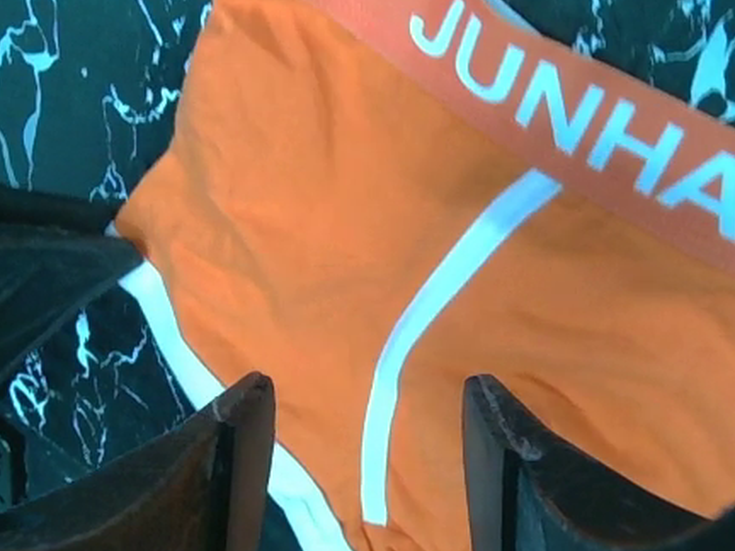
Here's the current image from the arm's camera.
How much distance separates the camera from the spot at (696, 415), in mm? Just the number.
193
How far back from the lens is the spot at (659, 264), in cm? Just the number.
18.1
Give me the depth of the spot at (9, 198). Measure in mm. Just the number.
259
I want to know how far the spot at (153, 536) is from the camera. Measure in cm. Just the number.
7.7
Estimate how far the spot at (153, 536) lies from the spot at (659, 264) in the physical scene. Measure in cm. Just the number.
14.4
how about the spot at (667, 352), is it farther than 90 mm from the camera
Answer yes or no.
Yes
